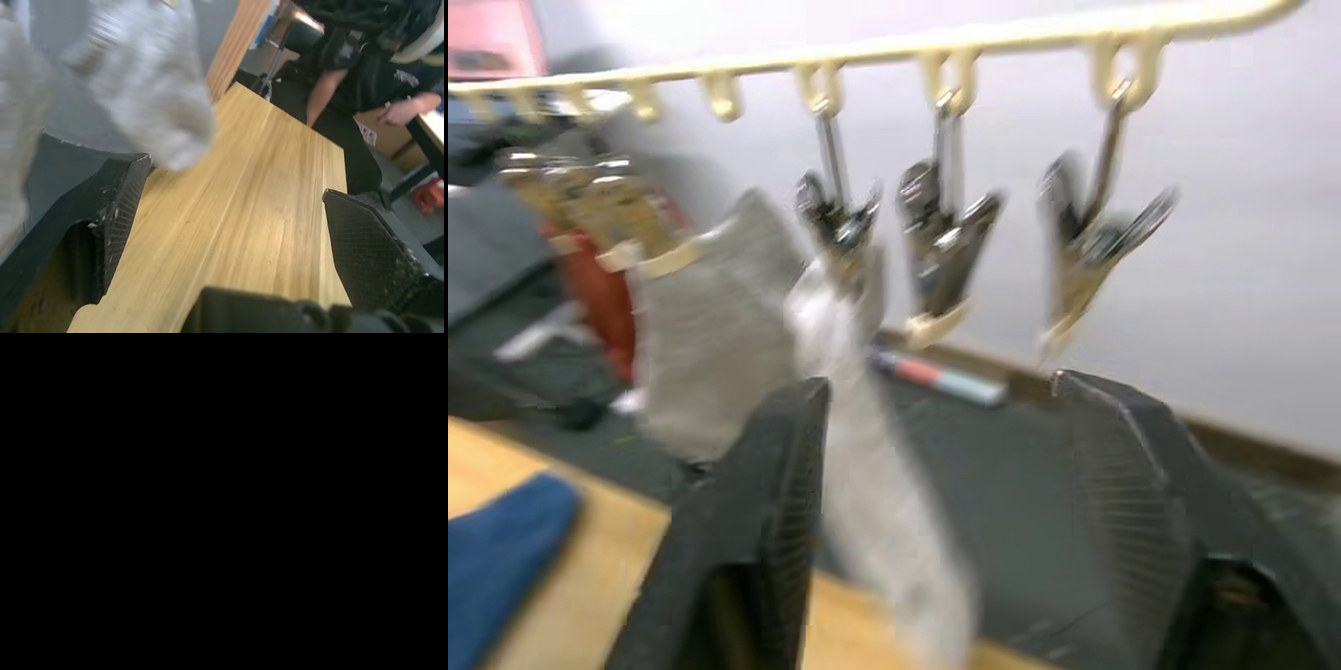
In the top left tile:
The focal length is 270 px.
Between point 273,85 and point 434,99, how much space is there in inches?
21.20

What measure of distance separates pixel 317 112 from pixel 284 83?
0.17 metres

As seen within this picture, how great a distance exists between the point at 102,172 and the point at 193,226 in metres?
0.25

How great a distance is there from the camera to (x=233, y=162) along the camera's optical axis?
1.337 ft

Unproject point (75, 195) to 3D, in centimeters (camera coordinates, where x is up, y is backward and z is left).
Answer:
(-0.7, -6.4, 3.4)

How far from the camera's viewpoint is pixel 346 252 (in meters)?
0.08

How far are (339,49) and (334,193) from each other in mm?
912

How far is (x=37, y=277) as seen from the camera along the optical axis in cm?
4.7

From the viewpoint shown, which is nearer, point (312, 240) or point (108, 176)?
point (108, 176)

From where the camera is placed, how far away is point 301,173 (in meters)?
0.44

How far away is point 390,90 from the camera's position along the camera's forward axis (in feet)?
2.95

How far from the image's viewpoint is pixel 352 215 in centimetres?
8.3

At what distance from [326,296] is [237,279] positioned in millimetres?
103

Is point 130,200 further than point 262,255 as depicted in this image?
No

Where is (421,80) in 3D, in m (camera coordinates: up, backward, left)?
(0.279, -0.881, -0.653)

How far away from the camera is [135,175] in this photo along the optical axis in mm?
80

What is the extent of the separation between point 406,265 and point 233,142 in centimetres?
38.7

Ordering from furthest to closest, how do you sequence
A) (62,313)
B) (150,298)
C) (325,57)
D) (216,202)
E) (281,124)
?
(325,57)
(281,124)
(216,202)
(150,298)
(62,313)

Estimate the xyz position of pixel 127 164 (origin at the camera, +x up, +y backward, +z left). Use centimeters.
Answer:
(0.0, -7.6, 2.6)

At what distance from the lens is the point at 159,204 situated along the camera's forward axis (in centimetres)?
32.0

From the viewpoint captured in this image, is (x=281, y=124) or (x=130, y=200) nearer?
(x=130, y=200)

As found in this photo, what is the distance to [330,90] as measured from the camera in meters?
0.93

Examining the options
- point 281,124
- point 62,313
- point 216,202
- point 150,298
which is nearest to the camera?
point 62,313
